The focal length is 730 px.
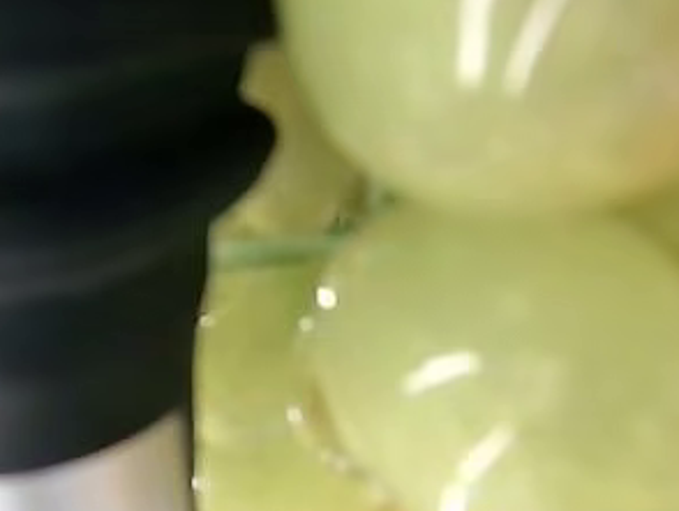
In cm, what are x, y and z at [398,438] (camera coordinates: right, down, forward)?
(0.6, 1.8, 6.9)

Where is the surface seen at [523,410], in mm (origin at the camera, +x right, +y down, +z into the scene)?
(17, 14, 64)

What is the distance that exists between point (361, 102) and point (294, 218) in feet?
0.096

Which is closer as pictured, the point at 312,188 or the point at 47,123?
the point at 47,123

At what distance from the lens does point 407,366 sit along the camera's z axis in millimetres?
69

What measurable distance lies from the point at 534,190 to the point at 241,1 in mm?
30

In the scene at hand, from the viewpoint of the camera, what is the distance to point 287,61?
0.242 feet

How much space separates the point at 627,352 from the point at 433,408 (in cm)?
1.8

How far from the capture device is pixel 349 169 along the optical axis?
9.0 cm

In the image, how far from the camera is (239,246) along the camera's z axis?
0.287 ft

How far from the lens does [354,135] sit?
0.213ft

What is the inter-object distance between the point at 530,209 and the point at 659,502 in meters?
0.029

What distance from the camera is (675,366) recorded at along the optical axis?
63 millimetres

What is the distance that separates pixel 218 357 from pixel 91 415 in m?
0.026

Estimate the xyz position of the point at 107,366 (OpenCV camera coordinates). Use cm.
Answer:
(-2.0, 1.0, 6.4)

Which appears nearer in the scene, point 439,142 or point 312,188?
point 439,142

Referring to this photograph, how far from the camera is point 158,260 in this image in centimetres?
6.3

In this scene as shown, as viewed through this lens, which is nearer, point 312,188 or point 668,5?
point 668,5

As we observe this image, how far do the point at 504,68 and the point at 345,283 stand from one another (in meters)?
0.027

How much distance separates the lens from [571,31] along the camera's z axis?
2.06 inches

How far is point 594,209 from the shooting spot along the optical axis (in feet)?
0.211
